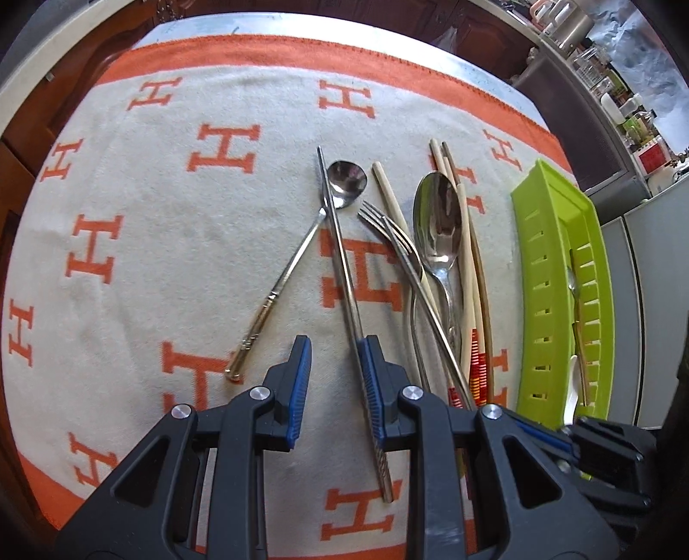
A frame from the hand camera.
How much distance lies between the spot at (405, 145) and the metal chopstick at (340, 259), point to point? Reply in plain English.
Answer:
The metal chopstick at (340, 259) lies at a distance from the spot at (405, 145) of about 11.1 centimeters.
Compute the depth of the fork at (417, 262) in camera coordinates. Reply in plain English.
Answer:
The z-distance from the camera to the fork at (417, 262) is 15.0 centimeters.
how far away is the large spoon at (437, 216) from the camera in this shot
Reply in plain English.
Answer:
In camera coordinates, the large spoon at (437, 216) has a depth of 14.9 centimeters.
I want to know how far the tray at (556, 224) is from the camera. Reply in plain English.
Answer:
The distance between the camera and the tray at (556, 224) comes out to 14.4 centimeters.
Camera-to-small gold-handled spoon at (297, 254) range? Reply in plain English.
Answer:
From the lens, the small gold-handled spoon at (297, 254) is about 14.3 centimeters away.
